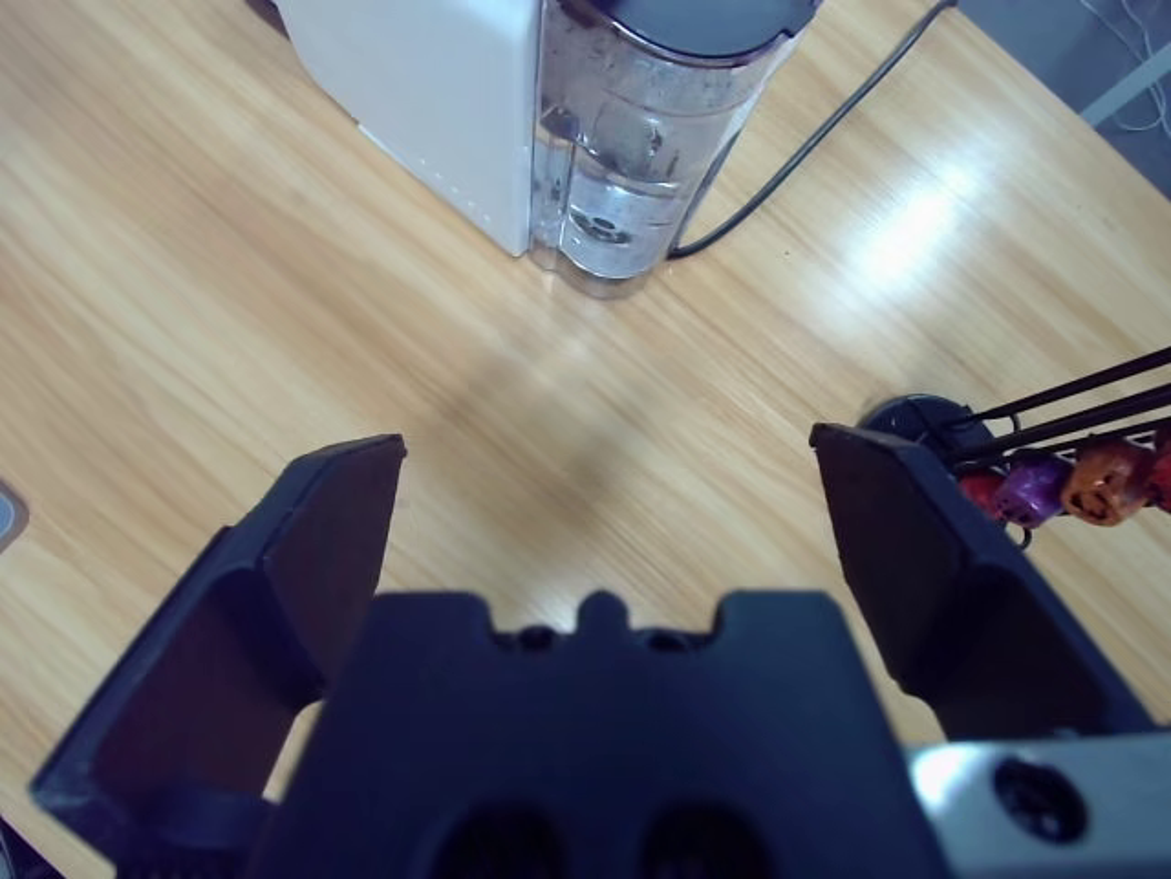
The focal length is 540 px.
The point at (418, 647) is 247 millimeters above the table.
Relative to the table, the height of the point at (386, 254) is 0 millimeters.
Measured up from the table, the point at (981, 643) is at 235 millimeters.
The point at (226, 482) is 0 millimeters above the table.
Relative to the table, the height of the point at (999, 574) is 241 millimeters.
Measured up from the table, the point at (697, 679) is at 255 millimeters.
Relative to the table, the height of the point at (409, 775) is 256 millimeters.
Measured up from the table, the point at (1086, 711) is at 251 millimeters.
